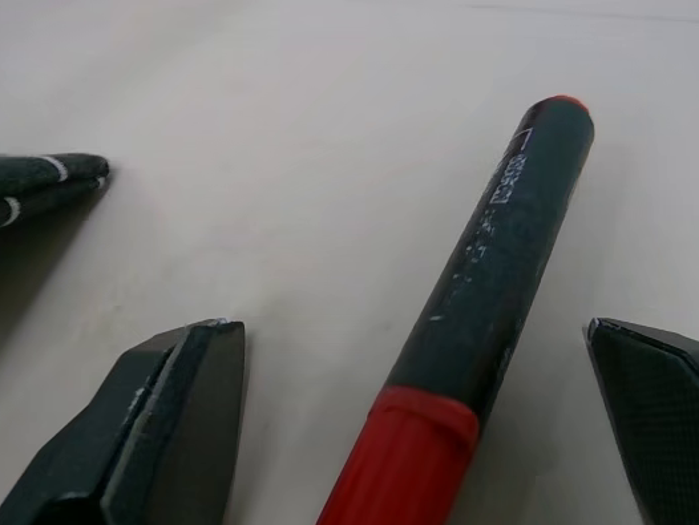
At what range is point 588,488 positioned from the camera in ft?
0.269

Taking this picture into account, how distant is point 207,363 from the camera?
0.074 meters

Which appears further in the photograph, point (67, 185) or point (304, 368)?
point (67, 185)

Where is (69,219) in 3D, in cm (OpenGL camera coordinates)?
(-7.0, 1.1, -13.3)

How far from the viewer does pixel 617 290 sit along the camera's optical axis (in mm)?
105

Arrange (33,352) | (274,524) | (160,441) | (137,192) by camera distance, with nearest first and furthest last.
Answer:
1. (160,441)
2. (274,524)
3. (33,352)
4. (137,192)

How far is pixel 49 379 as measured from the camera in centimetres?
10.2

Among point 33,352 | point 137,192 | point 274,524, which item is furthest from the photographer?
point 137,192

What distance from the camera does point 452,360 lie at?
7.8 centimetres

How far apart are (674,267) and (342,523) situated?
87 mm

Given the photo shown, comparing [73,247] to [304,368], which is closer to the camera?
[304,368]

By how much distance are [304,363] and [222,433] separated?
0.083ft

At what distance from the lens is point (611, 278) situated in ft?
0.352

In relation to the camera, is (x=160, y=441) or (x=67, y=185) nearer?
(x=160, y=441)

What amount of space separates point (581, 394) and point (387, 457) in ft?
0.143

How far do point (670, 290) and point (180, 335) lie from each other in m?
0.094

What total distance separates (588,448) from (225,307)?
7.4 centimetres

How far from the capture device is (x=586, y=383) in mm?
94

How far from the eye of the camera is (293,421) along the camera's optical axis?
9.2cm

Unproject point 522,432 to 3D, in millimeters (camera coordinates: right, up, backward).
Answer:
(30, -29, -89)

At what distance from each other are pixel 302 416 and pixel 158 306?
0.137 ft

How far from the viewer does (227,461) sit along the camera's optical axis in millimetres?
79

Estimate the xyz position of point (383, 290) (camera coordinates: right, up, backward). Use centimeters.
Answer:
(0.7, -0.6, -10.9)
